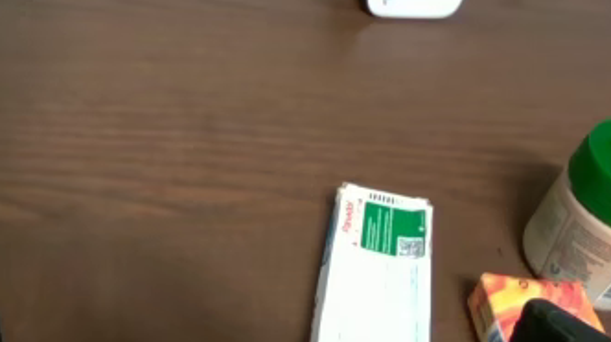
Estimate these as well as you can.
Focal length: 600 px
depth separation the point at 442,295 to the point at 472,105 - 5 inches
depth separation the point at 462,280 to the point at 472,41 - 7 inches
depth separation the point at 173,274 to the point at 497,63 - 8 inches
sensor-to-point at 308,291 distance - 13 inches
direct distance the point at 173,274–the point at 442,295 - 6 inches
